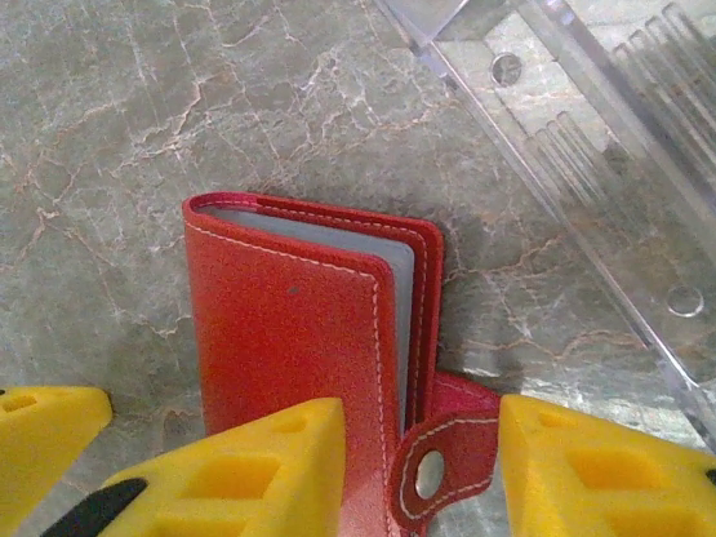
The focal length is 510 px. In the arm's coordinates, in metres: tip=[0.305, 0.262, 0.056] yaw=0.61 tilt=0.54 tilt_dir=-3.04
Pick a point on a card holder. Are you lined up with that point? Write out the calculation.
Card holder: pixel (290, 324)
Spot straight below the gripper: (490, 341)
Offset right in the picture: about -0.037 m
Offset up in the picture: about 0.008 m
Picture right, in the arm's axes = (cos(yaw), sin(yaw)) = (cos(0.61), sin(0.61)) = (0.820, 0.573)
Picture up, in the arm's axes = (-sin(yaw), cos(yaw)) = (-0.573, 0.820)
Move = offset right * picture right + offset up * picture up = -0.037 * (0.820, 0.573) + 0.008 * (-0.573, 0.820) = (-0.035, -0.015) m
Goal = tip + move = (0.305, 0.262) + (-0.035, -0.015) = (0.270, 0.247) m
Distance to move = sqrt((-0.035)^2 + (-0.015)^2) = 0.038 m
Lined up (within 0.02 m)? 0.038 >= 0.02, so no
